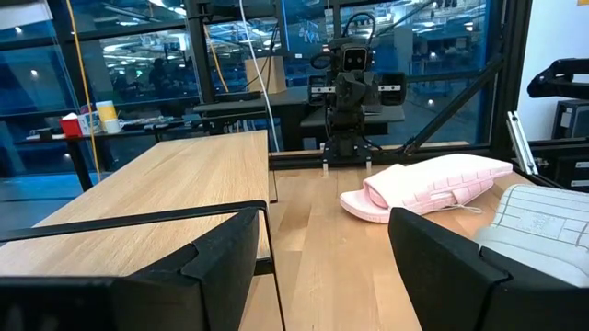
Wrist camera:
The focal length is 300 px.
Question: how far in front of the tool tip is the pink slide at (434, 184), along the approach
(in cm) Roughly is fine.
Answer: 35cm

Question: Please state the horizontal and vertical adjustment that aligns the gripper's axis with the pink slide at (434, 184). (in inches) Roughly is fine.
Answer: right: 8in and down: 5in

